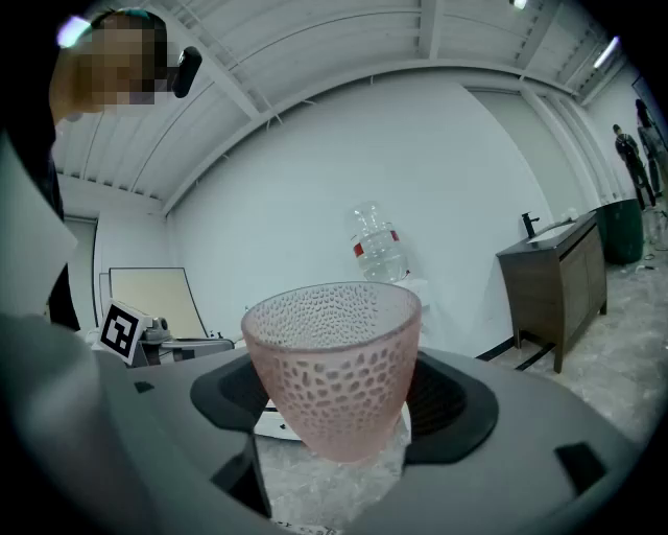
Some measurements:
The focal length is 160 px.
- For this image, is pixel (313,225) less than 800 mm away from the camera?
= No
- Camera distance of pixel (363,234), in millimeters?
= 769
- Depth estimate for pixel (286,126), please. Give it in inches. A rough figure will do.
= 48
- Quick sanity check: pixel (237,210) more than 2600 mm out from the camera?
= No
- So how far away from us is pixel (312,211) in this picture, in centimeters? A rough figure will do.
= 113
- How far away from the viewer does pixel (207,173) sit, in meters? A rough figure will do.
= 1.47
